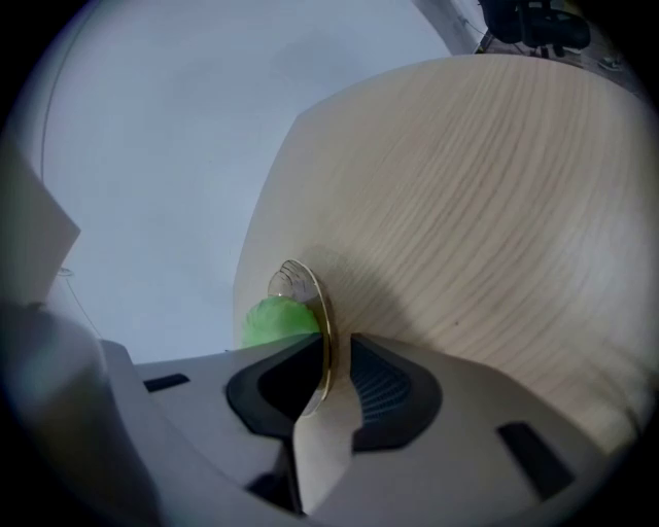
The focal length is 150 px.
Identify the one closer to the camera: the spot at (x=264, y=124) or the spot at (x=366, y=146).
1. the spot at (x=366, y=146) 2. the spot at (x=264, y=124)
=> 1. the spot at (x=366, y=146)
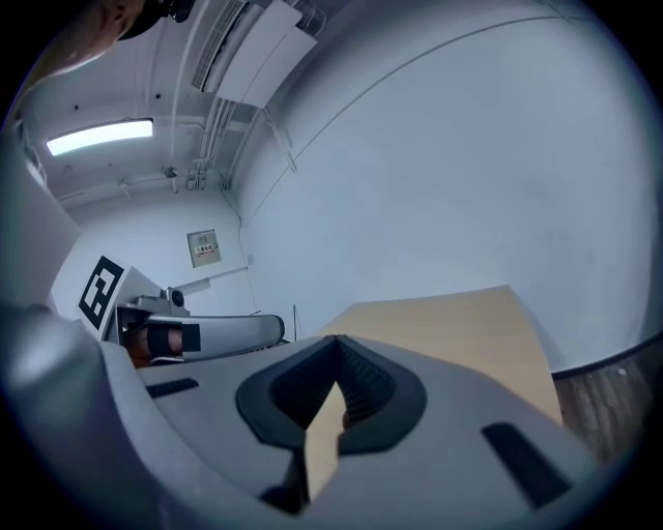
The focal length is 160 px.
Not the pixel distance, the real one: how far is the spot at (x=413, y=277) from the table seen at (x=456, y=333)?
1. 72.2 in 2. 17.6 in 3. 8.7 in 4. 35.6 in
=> 2. 17.6 in
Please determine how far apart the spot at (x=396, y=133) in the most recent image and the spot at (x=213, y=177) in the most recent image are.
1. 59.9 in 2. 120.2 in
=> 2. 120.2 in
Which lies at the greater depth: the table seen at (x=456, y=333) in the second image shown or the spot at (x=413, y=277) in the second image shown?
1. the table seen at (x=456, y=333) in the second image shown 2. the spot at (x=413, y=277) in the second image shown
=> 2. the spot at (x=413, y=277) in the second image shown
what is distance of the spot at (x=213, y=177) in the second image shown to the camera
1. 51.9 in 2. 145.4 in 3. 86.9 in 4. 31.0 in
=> 3. 86.9 in
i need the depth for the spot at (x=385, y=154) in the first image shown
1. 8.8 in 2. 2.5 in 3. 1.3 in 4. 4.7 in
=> 4. 4.7 in
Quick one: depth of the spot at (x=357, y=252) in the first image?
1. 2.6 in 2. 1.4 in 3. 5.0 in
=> 3. 5.0 in
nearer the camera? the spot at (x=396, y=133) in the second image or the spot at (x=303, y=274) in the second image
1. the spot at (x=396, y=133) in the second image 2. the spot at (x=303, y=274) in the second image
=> 1. the spot at (x=396, y=133) in the second image
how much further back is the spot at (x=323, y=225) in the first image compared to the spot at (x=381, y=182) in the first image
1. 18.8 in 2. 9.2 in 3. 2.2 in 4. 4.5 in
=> 3. 2.2 in
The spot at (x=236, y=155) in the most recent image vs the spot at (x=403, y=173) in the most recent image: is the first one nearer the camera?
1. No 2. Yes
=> 1. No
